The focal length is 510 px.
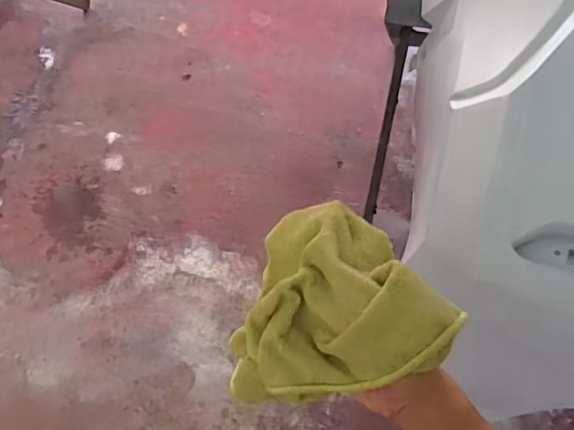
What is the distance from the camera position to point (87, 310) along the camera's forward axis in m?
1.543

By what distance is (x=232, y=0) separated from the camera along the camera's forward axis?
2211mm

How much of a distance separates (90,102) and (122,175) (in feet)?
1.291

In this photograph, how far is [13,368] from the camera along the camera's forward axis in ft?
4.846

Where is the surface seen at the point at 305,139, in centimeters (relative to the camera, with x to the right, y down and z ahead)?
(6.8, -26.9, 181.5)

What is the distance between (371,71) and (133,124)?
926mm

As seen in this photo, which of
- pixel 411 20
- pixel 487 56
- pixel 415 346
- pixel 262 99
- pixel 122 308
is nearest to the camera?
pixel 415 346

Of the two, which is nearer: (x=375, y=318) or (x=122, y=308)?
(x=375, y=318)

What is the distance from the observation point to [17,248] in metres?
1.658

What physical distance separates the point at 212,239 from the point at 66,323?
0.503 metres

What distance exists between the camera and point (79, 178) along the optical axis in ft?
5.854

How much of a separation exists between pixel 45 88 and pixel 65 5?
17.81 inches

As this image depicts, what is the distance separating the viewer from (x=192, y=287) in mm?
1570

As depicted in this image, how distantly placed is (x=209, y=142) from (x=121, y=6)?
0.889 metres

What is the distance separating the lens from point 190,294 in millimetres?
1556

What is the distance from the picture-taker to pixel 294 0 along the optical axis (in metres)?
2.220

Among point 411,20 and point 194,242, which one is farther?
point 194,242

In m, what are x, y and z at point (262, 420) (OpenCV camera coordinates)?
(-0.067, 0.557, 1.377)

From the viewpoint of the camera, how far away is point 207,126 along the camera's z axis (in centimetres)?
185.0

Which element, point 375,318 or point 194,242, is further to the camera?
point 194,242

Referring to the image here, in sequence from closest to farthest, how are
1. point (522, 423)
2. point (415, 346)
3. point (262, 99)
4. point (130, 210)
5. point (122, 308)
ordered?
1. point (415, 346)
2. point (522, 423)
3. point (122, 308)
4. point (130, 210)
5. point (262, 99)

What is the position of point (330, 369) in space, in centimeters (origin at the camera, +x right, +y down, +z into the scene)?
(3.6, 13.0, 42.7)

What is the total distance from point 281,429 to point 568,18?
1166 millimetres
